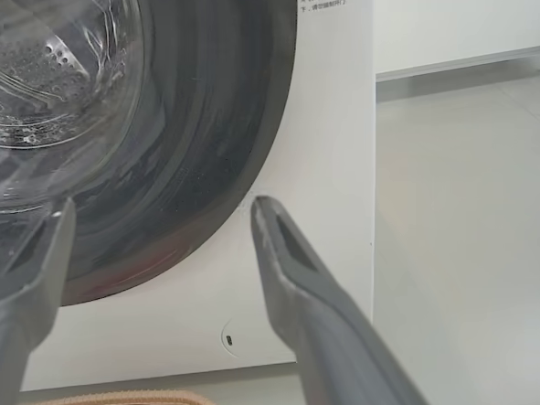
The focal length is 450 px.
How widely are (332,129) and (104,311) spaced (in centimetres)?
29.7

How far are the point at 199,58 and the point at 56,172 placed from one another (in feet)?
0.543

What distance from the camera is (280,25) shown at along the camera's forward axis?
1.014 ft

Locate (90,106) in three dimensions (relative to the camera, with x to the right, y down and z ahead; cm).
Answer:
(-15.1, -8.2, 36.3)

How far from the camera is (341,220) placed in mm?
453

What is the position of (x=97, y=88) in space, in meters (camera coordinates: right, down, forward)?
(-0.143, -0.096, 0.357)

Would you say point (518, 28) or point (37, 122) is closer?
point (37, 122)

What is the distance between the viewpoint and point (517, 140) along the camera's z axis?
3.071 feet

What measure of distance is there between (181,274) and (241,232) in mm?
79

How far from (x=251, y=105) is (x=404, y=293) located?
43.0cm

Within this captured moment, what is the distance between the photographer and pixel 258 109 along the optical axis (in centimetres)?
33.8

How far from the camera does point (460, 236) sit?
2.440ft

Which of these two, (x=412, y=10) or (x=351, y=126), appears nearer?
(x=351, y=126)

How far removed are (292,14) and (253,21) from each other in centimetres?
2.7

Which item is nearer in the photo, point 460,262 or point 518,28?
point 460,262

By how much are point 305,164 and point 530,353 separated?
37.1 cm

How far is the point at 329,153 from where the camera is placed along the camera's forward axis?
0.408 m

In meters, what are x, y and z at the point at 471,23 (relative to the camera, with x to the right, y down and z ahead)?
(0.406, -0.368, 1.015)

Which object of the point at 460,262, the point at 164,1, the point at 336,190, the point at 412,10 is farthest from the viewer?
the point at 412,10

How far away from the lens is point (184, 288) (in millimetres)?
464

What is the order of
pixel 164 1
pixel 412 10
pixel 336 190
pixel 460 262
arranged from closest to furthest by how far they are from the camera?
pixel 164 1 < pixel 336 190 < pixel 460 262 < pixel 412 10

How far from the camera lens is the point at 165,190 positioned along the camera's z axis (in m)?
0.366

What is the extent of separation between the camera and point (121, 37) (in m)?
0.331
